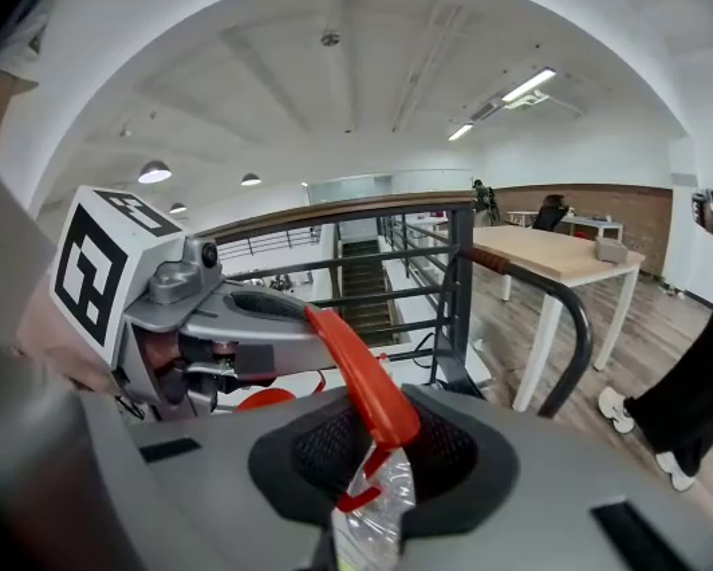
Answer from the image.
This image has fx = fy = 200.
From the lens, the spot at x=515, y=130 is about 337.5 cm away.
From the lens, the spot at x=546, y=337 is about 55.7 cm away.
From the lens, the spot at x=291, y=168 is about 583.9 cm away.
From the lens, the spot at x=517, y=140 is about 341.5 cm away.
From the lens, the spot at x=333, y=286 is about 505.3 cm away.
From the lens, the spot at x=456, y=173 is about 544.9 cm away.
